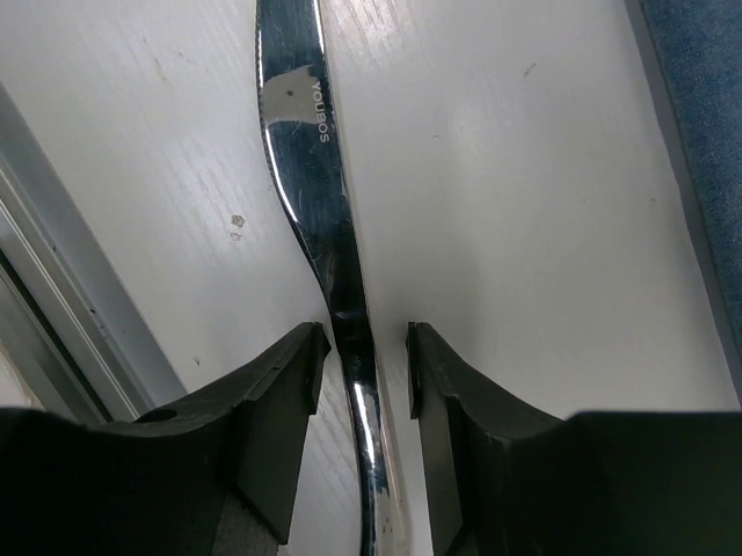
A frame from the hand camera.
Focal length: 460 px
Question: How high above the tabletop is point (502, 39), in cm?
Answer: ~0.0 cm

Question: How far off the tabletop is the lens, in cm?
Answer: ~13.9 cm

